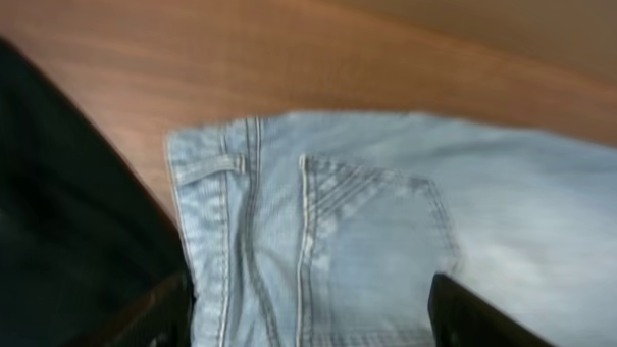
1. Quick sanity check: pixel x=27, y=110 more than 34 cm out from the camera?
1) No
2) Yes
1)
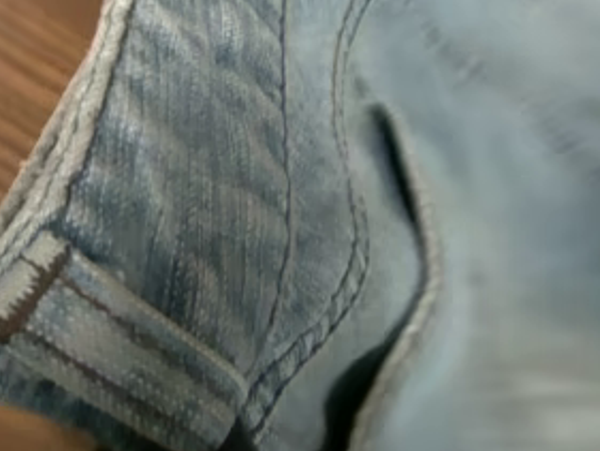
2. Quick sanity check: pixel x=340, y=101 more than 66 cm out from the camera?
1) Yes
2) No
2)
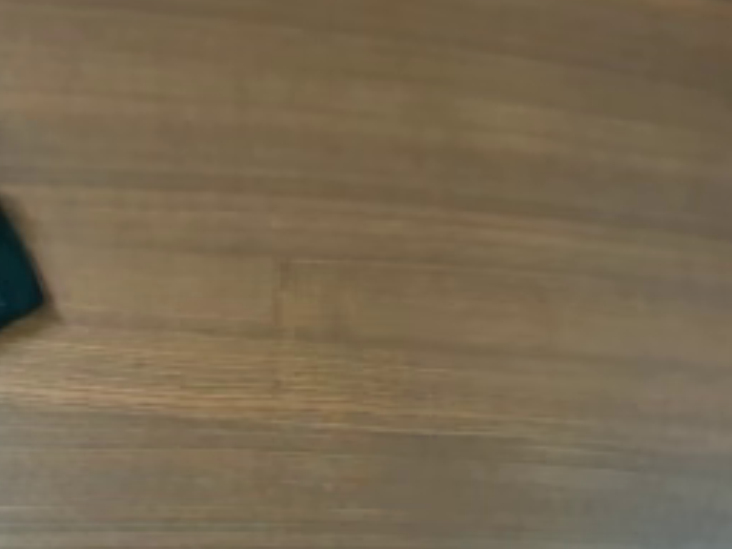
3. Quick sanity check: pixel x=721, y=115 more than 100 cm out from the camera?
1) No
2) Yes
1)
